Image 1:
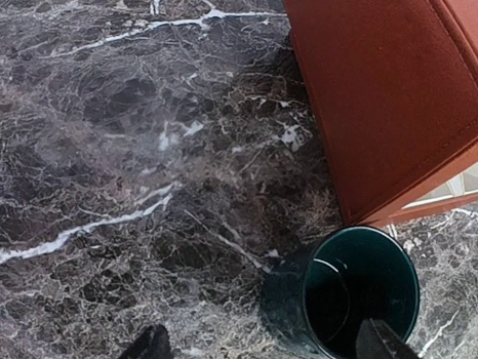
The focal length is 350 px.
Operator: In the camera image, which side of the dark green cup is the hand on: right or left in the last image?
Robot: left
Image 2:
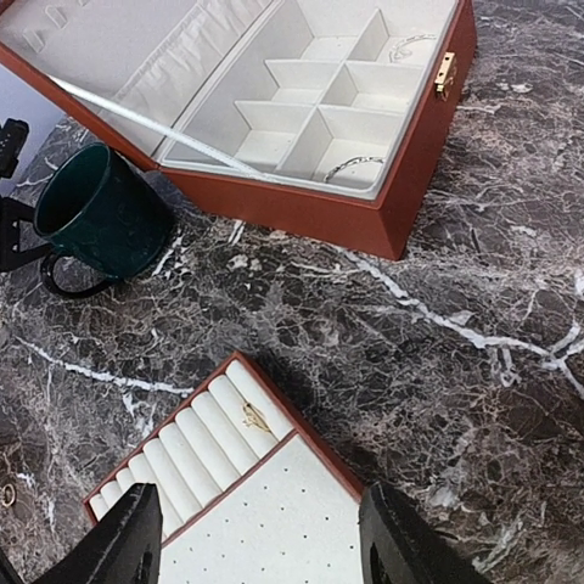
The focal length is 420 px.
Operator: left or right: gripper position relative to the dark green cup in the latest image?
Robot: right
